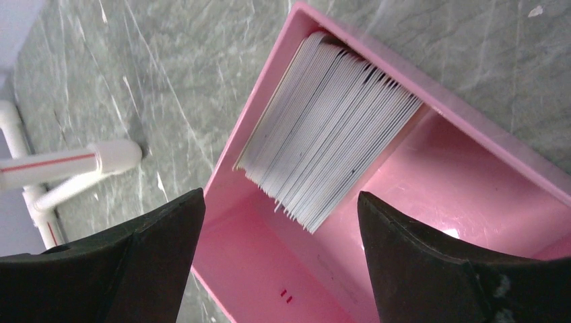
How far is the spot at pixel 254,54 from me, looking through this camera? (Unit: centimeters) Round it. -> 22 centimeters
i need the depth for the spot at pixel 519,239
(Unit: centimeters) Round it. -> 15 centimeters
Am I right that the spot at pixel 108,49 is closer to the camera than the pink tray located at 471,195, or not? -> nope
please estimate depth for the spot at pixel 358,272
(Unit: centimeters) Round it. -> 21 centimeters
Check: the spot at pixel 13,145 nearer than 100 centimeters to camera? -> yep
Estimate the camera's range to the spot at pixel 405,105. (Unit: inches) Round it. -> 4 inches
